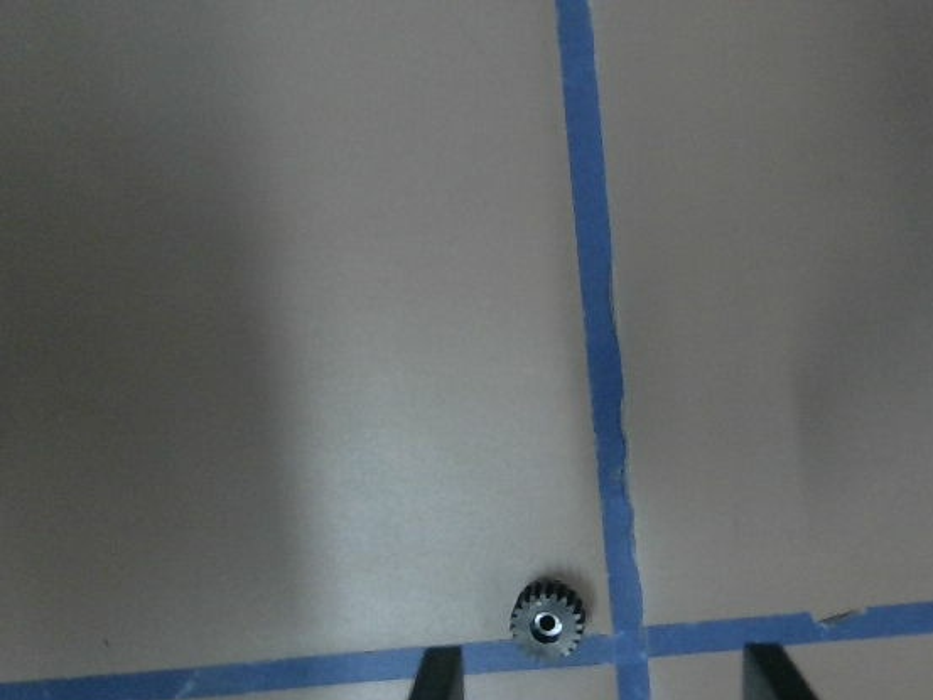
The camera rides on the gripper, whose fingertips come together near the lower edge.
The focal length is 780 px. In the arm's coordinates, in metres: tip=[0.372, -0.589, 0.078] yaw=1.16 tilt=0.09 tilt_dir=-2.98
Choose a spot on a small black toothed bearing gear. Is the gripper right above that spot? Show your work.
Small black toothed bearing gear: pixel (549, 611)
Spot straight below the gripper: (596, 587)
Gap right in the image ~ -0.014 m
Gap up in the image ~ -0.005 m
Image right, in the arm's axes = (cos(yaw), sin(yaw)) = (cos(1.16), sin(1.16)) = (0.399, 0.917)
Image up, in the arm's axes = (-sin(yaw), cos(yaw)) = (-0.917, 0.399)
Move = gap right * image right + gap up * image up = -0.014 * (0.399, 0.917) + (-0.005) * (-0.917, 0.399) = (-0.001, -0.015) m
New position = tip + move = (0.372, -0.589) + (-0.001, -0.015) = (0.371, -0.604) m
Distance to move = sqrt((-0.001)**2 + (-0.015)**2) = 0.015 m
Lined up (within 0.02 m)? 0.015 < 0.02, so yes
